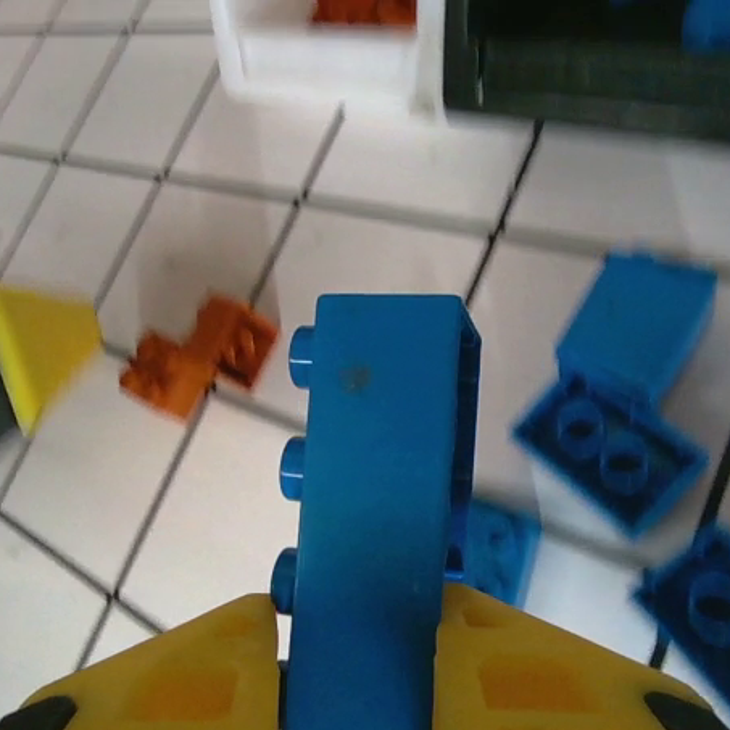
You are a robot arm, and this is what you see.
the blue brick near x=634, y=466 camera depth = 184 mm
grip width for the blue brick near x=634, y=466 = 31 mm
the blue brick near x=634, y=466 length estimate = 48 mm
